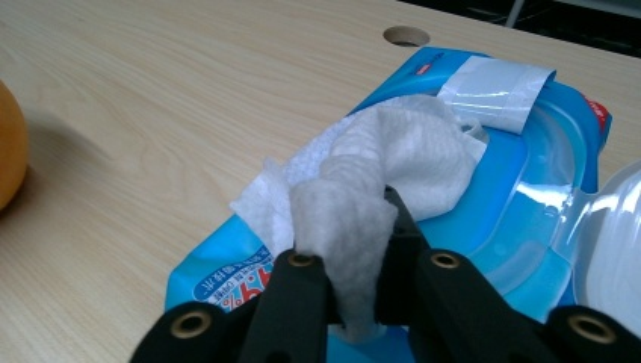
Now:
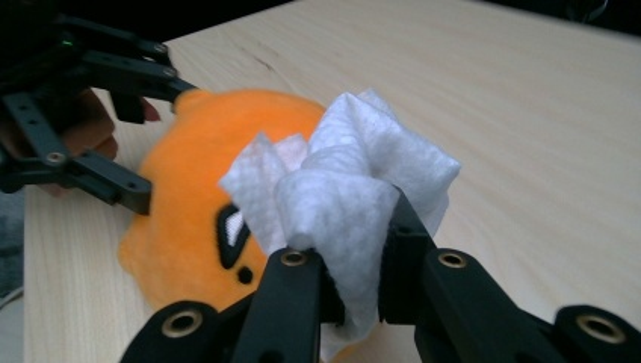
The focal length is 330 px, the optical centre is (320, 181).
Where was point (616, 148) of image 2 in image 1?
[309, 72]
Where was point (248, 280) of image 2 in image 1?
out of view
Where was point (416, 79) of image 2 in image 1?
[158, 36]
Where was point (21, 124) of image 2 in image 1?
out of view
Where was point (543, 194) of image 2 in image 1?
[241, 117]
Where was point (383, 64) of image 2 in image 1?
[129, 25]
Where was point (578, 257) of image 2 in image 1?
[251, 160]
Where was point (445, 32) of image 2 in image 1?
out of view
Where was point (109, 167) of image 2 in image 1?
moved
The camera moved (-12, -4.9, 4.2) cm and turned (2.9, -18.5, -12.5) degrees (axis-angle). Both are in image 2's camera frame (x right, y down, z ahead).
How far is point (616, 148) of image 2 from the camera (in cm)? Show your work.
In image 1: (309, 72)
Lens distortion: small
With the camera's turn undone = (309, 72) rotated by (-2.9, 18.5, 12.5) degrees = (440, 97)
Parallax in x = 440 − 616 = -176 px
Pixels from centre = 440 − 320 = 120 px
Depth = (focal length × move right − pixels from centre × move ahead) ÷ parallax = (330 × (-12) − 120 × 4.2) ÷ (-176) = (-3960 − 504) ÷ (-176) = -4464 ÷ (-176) = 25.4 cm
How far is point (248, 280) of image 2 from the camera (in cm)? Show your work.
In image 1: out of view, so can't triangulate
Depth by eye ≈ 11.3 cm
